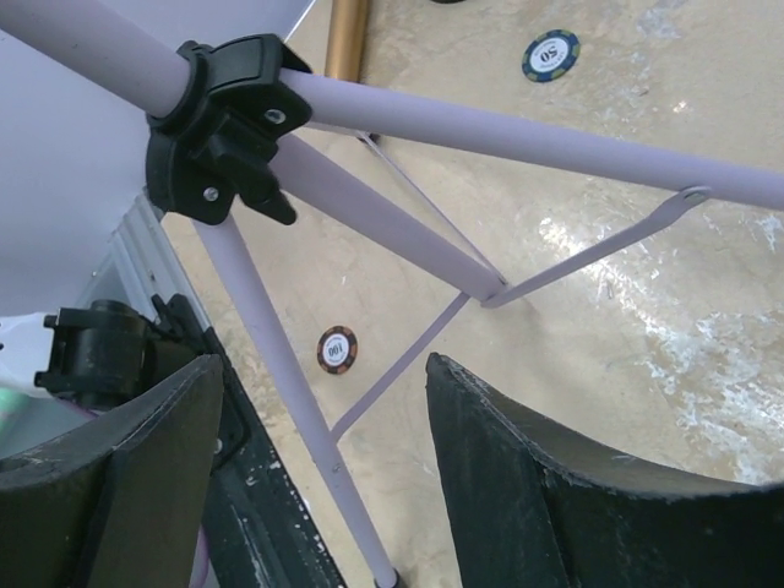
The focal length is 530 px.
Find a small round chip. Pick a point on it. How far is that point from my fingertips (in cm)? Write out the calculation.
Where the fingertips would meet: at (319, 395), depth: about 14.8 cm
Small round chip: at (339, 346), depth: about 43.6 cm
Forward = object depth - fingertip depth = 43.6 - 14.8 = 28.8 cm
Right of the fingertips: about 1.3 cm
Down from the fingertips: about 1.0 cm
Total distance = sqrt(forward^2 + right^2 + down^2) = sqrt(28.8^2 + 1.3^2 + 1.0^2) = 28.8 cm
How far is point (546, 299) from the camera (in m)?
0.34
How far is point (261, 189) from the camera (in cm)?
18.3
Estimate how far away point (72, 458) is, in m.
0.08
